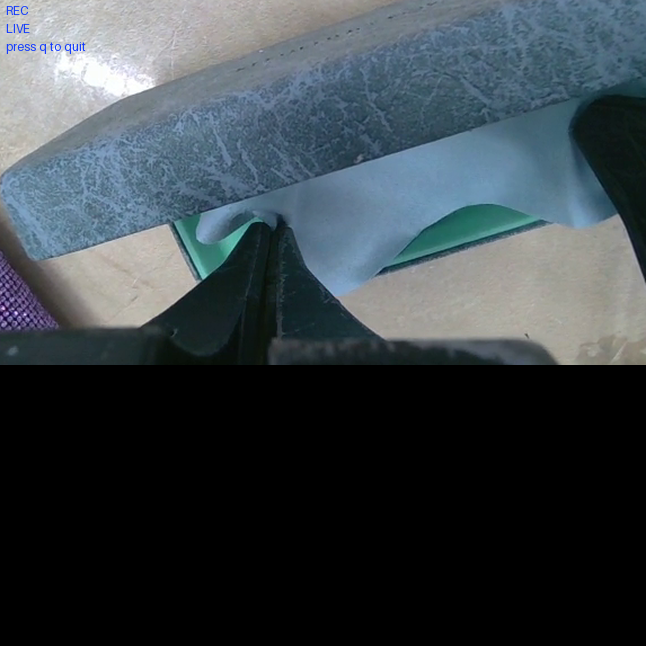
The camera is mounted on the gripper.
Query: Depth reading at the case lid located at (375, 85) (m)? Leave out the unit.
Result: 0.074
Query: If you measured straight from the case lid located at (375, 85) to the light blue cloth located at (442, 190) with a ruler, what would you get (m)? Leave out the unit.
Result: 0.085
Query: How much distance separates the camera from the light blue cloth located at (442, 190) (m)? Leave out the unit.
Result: 0.152
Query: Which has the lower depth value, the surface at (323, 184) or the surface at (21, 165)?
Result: surface at (21, 165)
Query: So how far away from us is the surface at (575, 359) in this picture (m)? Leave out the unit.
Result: 0.208
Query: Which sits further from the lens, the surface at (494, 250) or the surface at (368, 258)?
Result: surface at (494, 250)
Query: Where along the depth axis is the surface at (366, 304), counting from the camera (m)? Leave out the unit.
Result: 0.192
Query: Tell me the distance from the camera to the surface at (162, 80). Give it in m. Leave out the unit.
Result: 0.154
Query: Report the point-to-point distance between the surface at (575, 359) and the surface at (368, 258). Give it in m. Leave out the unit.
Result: 0.113
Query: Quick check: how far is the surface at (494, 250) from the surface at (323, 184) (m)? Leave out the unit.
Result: 0.078
